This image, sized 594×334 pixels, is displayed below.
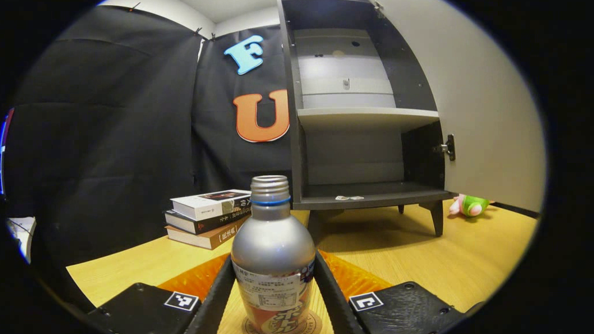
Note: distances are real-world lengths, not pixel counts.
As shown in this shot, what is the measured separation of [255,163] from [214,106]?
1.351 feet

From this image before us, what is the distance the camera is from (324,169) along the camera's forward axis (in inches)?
23.17

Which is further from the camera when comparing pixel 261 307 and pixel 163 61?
pixel 163 61

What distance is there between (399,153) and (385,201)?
0.34m

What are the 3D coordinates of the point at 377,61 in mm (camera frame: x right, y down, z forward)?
(338, -480, 578)

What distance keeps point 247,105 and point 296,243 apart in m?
0.85

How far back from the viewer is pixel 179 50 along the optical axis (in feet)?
2.26

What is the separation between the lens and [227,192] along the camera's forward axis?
1.868 feet

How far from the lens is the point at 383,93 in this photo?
22.56 inches

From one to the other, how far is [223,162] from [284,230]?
77.5cm

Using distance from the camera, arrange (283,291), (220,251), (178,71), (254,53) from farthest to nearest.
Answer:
(254,53)
(178,71)
(220,251)
(283,291)

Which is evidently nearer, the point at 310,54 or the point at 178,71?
the point at 310,54

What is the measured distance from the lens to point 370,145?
1.887 ft

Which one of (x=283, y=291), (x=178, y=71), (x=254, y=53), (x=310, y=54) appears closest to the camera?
(x=283, y=291)

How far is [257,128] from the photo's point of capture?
80.7 cm

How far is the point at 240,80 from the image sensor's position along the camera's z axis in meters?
0.84

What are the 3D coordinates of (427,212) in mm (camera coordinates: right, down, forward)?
(476, 173, 521)

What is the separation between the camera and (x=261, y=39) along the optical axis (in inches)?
33.36

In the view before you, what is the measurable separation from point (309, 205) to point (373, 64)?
0.66 metres

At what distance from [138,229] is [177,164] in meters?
0.40

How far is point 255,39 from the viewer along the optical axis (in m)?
0.85

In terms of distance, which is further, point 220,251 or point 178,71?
point 178,71

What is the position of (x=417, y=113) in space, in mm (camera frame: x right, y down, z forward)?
(255, -128, 312)
